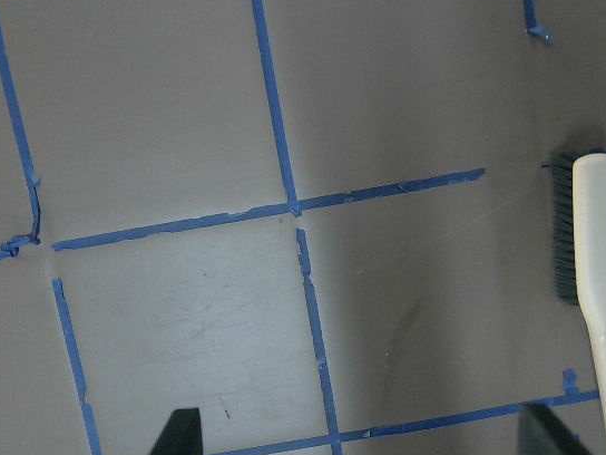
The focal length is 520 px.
> Range to the surface at (357, 444)?
Roughly 52.3 cm.
> From where this photo was taken, how far away is the surface at (57, 286)?
Roughly 51.1 cm.
> From where this photo was taken, how far away is the surface at (388, 69)?
Roughly 47.9 cm.
> Give the depth of the surface at (539, 134) relative to the camera.
Roughly 48.3 cm.
> Between the surface at (90, 110) and the surface at (388, 69), how far is it?
Roughly 28.1 cm.
> Give me the depth of the surface at (407, 265).
Roughly 50.0 cm.
> Taking 70 cm as the threshold, is the surface at (90, 110) beyond it from the camera?
Nope.
> How far into the scene is the surface at (154, 252), counting from the camera?
Roughly 50.5 cm.
